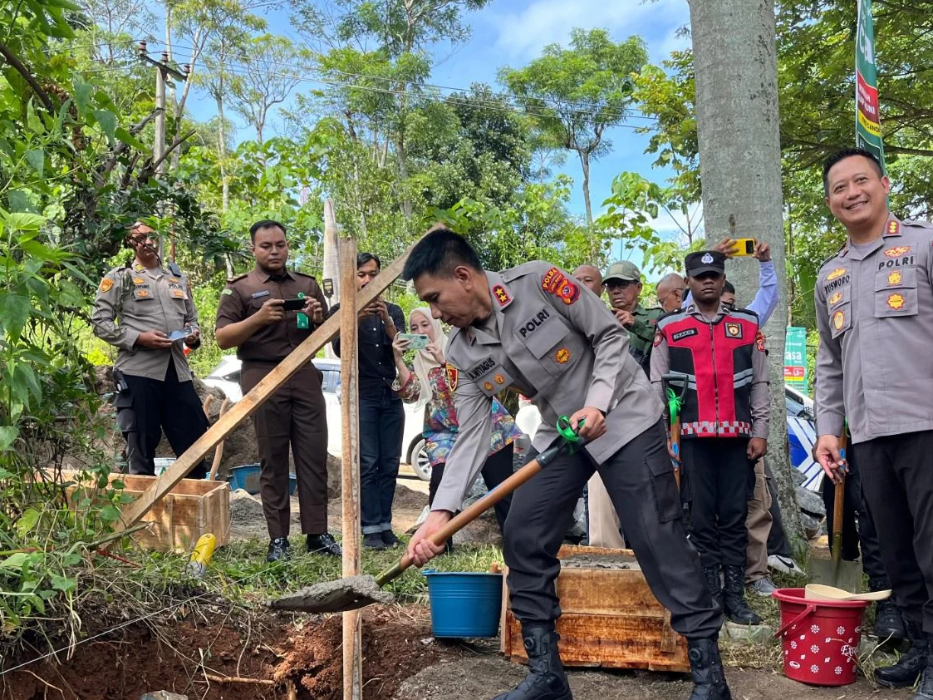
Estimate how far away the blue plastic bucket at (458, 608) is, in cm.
448.4
